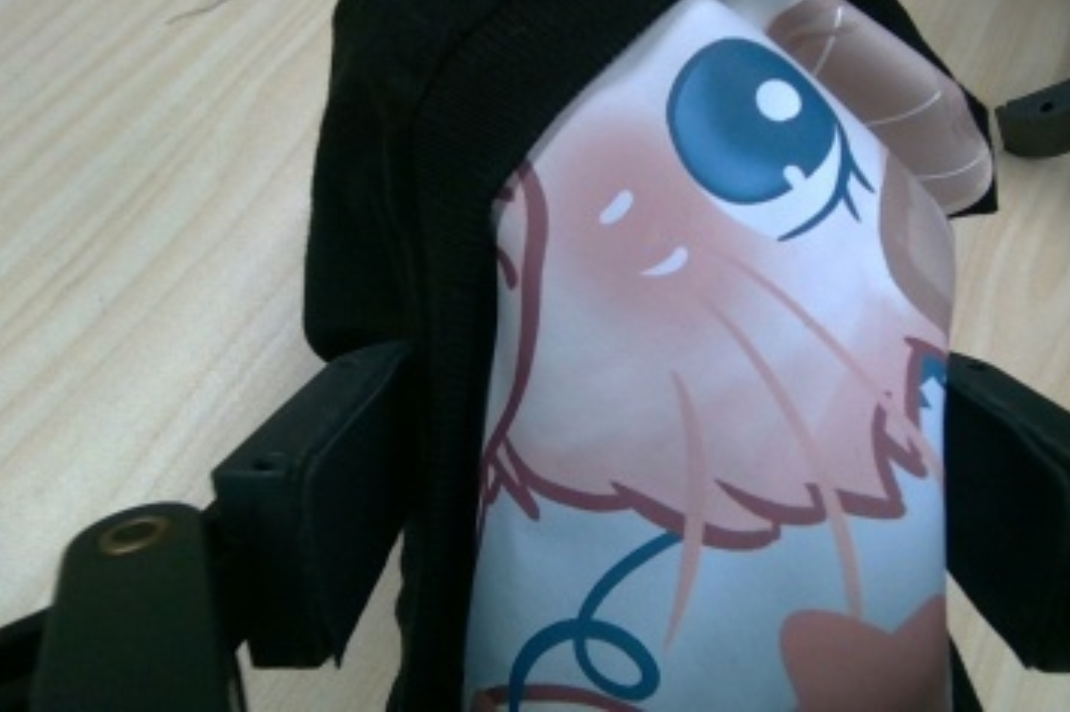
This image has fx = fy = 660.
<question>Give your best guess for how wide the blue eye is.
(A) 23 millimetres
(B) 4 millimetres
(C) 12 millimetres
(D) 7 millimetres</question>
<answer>(A) 23 millimetres</answer>
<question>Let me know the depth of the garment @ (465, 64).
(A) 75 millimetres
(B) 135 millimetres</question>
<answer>(A) 75 millimetres</answer>
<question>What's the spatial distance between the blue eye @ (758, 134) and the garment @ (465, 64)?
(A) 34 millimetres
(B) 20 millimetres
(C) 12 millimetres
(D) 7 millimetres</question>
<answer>(A) 34 millimetres</answer>
